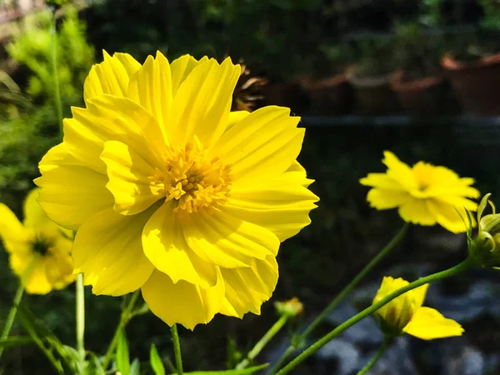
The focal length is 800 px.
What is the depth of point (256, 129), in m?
0.210
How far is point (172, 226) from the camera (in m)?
0.208
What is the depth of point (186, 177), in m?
0.206
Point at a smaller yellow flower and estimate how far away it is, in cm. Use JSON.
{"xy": [422, 193], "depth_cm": 28.3}
